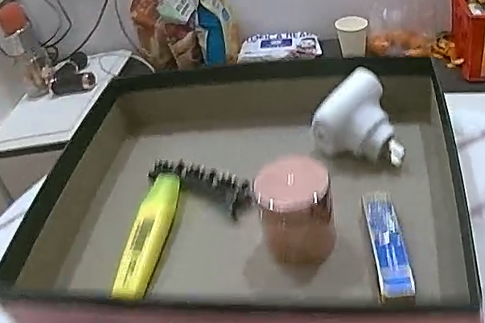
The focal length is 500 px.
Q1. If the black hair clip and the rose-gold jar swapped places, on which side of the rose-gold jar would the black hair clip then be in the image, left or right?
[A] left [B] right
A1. [B] right

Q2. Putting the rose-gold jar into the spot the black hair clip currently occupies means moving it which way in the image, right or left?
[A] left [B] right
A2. [A] left

